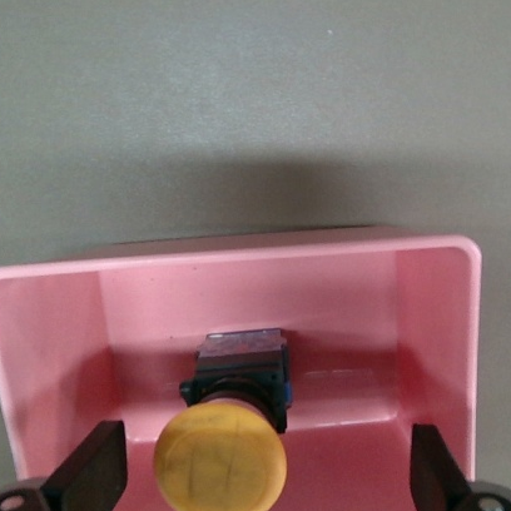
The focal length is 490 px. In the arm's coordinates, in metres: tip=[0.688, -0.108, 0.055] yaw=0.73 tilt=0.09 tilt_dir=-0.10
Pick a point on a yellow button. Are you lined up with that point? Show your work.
Yellow button: pixel (219, 465)
Going straight down, the gripper lands at: (273, 436)
Gap right in the picture ≈ -0.015 m
Gap up in the picture ≈ 0.009 m (as if seen from straight overhead; perspective puts the point's pixel below the landing spot)
Picture right, in the arm's axes = (cos(yaw), sin(yaw)) = (cos(0.73), sin(0.73)) = (0.745, 0.667)
Picture up, in the arm's axes = (-sin(yaw), cos(yaw)) = (-0.667, 0.745)
Move = gap right * picture right + gap up * picture up = -0.015 * (0.745, 0.667) + 0.009 * (-0.667, 0.745) = (-0.017, -0.003) m
Goal = tip + move = (0.688, -0.108) + (-0.017, -0.003) = (0.671, -0.111) m
Distance to move = sqrt((-0.017)^2 + (-0.003)^2) = 0.017 m
Lined up (within 0.02 m)? 0.017 < 0.02, so yes
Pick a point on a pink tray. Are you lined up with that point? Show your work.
Pink tray: pixel (39, 333)
Going straight down, the gripper lands at: (273, 436)
Gap right in the picture ≈ -0.073 m
Gap up in the picture ≈ 0.038 m
Picture right, in the arm's axes = (cos(yaw), sin(yaw)) = (cos(0.73), sin(0.73)) = (0.745, 0.667)
Picture up, in the arm's axes = (-sin(yaw), cos(yaw)) = (-0.667, 0.745)
Move = gap right * picture right + gap up * picture up = -0.073 * (0.745, 0.667) + 0.038 * (-0.667, 0.745) = (-0.080, -0.020) m
Goal = tip + move = (0.688, -0.108) + (-0.080, -0.020) = (0.608, -0.128) m
Distance to move = sqrt((-0.080)^2 + (-0.020)^2) = 0.082 m
Lined up (within 0.02 m)? 0.082 >= 0.02, so no
